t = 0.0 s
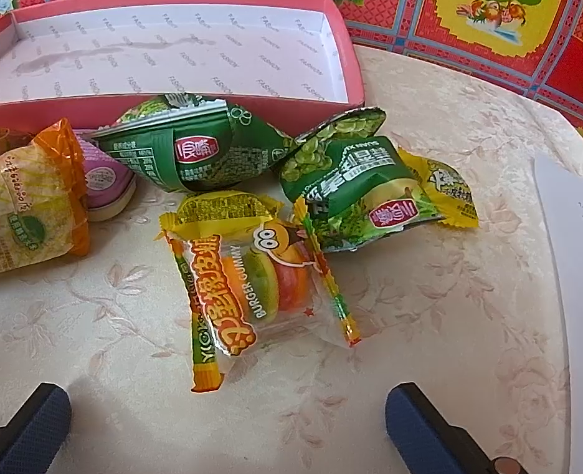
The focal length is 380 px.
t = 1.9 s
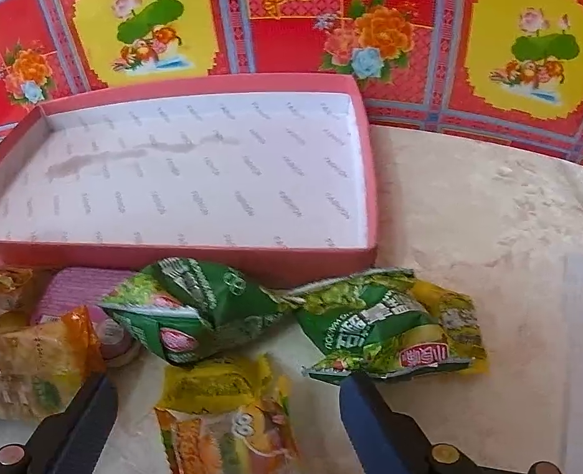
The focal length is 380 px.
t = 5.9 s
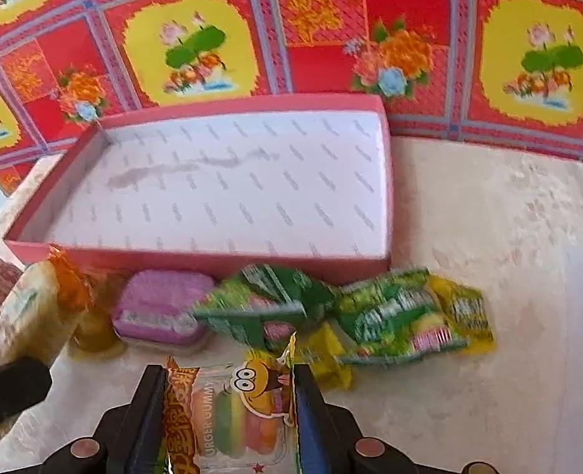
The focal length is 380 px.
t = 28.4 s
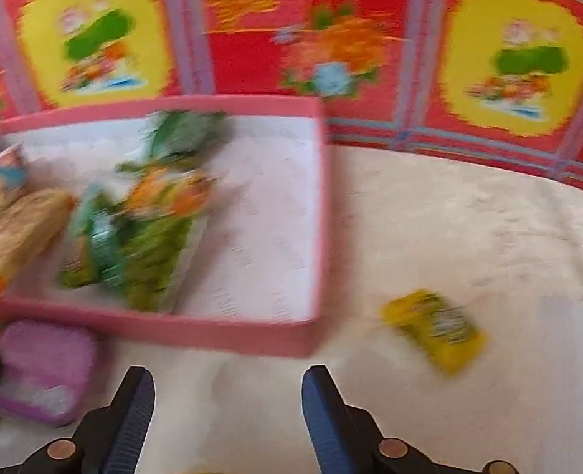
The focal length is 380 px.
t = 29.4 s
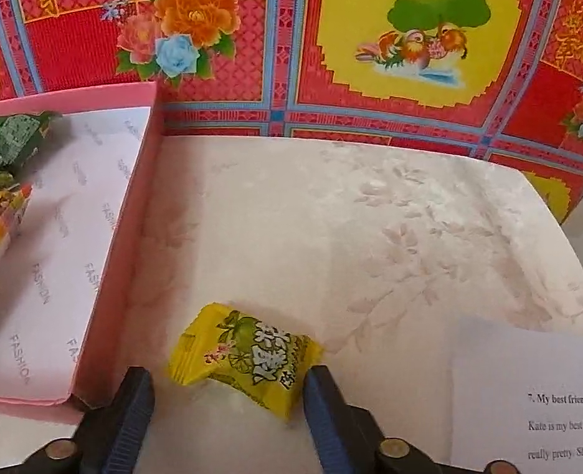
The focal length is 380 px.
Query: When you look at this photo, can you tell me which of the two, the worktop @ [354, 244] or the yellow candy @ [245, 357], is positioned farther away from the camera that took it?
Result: worktop
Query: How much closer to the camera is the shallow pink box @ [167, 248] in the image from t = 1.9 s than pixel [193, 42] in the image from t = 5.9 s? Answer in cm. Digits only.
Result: 12.5
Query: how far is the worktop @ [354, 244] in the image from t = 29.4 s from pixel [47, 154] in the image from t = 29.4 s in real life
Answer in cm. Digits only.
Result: 17.7
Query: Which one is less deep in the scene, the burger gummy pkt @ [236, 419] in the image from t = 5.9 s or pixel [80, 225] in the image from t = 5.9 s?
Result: burger gummy pkt @ [236, 419] in the image from t = 5.9 s
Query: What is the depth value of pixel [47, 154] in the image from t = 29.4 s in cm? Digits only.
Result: 18.6
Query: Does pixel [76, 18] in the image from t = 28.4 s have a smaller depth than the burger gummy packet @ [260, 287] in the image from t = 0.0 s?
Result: No.
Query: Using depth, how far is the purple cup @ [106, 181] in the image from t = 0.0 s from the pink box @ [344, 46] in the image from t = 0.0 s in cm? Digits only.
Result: 15.6
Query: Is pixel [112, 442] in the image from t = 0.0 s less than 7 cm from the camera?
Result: No.
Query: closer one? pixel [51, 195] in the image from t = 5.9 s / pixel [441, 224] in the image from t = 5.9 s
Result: pixel [441, 224] in the image from t = 5.9 s
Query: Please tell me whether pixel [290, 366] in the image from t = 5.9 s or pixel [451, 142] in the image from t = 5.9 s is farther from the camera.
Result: pixel [451, 142] in the image from t = 5.9 s
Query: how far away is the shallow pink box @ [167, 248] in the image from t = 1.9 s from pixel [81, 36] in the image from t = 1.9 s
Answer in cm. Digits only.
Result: 22.3
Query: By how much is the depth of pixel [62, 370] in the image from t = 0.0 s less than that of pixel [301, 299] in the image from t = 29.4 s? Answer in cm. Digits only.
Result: 4.3
